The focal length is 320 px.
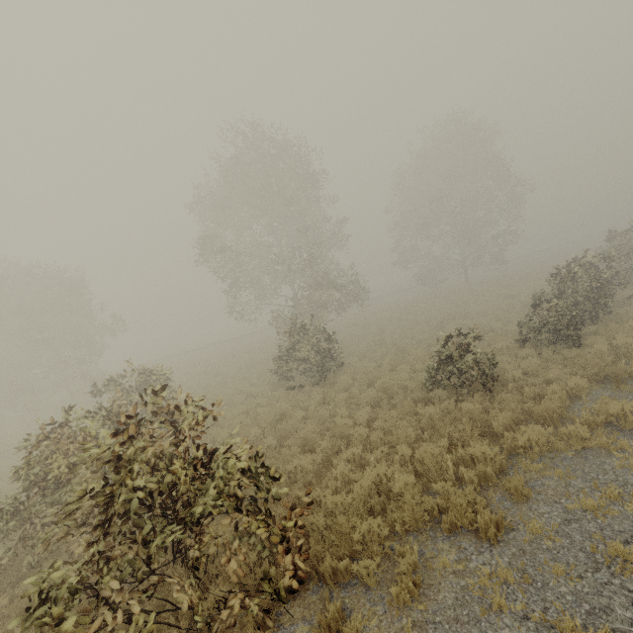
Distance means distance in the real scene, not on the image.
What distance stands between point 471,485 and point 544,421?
3326 mm

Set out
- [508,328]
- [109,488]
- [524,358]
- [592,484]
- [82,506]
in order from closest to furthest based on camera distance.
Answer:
[109,488]
[82,506]
[592,484]
[524,358]
[508,328]

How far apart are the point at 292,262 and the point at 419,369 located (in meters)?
12.7

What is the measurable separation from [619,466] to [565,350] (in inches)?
258

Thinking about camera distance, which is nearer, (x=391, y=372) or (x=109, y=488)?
(x=109, y=488)

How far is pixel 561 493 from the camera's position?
5.67 meters

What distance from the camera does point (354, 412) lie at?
1097 cm

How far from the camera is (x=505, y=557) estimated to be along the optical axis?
15.7ft

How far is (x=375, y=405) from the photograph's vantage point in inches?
461

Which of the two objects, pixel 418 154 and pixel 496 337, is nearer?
pixel 496 337

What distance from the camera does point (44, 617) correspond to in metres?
3.48

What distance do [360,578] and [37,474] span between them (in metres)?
7.18

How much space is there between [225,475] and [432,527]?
3898 mm

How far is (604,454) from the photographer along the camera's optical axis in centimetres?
631

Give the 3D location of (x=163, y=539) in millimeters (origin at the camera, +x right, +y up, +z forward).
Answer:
(-2039, -2976, 4223)

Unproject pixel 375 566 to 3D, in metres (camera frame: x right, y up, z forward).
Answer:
(0.90, -3.80, 4.82)

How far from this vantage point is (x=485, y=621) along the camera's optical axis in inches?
159

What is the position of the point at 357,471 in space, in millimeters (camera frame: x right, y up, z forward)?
(967, -3645, 7453)

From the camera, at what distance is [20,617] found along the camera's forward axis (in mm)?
3488

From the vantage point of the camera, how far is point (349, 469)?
7973 millimetres

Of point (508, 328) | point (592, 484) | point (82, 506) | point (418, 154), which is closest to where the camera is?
point (82, 506)

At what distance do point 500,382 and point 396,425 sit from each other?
13.3 ft

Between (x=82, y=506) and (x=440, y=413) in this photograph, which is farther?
(x=440, y=413)
